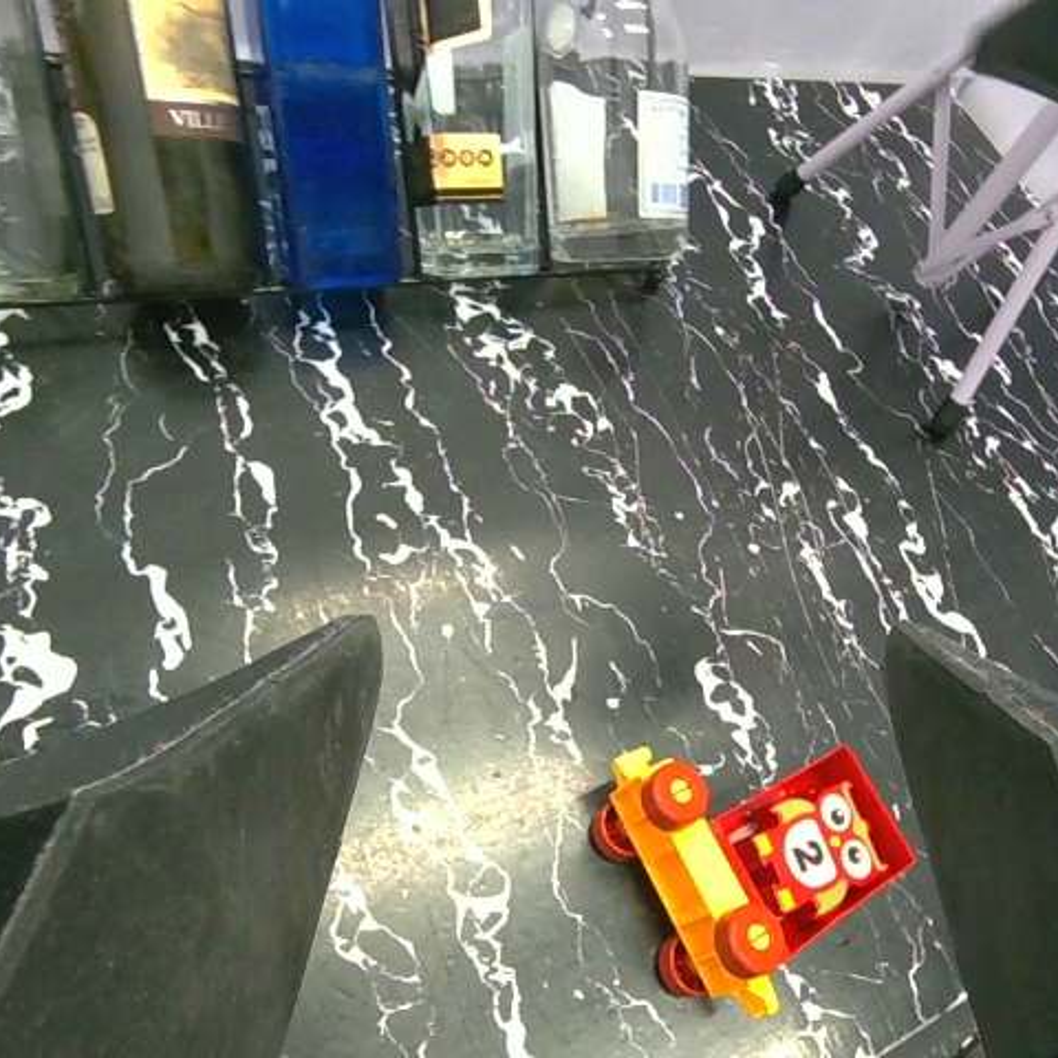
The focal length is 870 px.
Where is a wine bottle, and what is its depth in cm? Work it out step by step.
Location: (166, 155)
Edge pixels: (82, 156), (245, 129)
Size in pixels = √((245 - 82)² + (156 - 129)²) = 165 px
Real size ≈ 7.5 cm
Depth = focal length · real size / size in pixels = 870 · 7.5 / 165 = 39.5 cm
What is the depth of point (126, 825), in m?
0.077
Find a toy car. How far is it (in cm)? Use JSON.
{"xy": [754, 880], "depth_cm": 39.6}
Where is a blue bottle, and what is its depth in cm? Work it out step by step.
Location: (322, 45)
Edge pixels: (277, 147), (391, 136)
Size in pixels = √((391 - 277)² + (147 - 136)²) = 115 px
Real size ≈ 5.9 cm
Depth = focal length · real size / size in pixels = 870 · 5.9 / 115 = 44.6 cm
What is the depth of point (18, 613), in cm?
36.9
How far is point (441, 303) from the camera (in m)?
0.533
